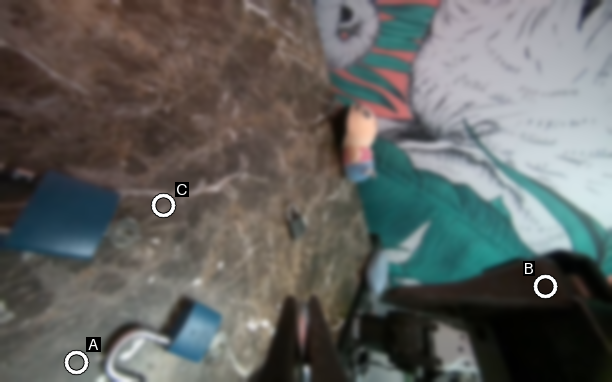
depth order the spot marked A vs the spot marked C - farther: spot marked C
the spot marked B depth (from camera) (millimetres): 98
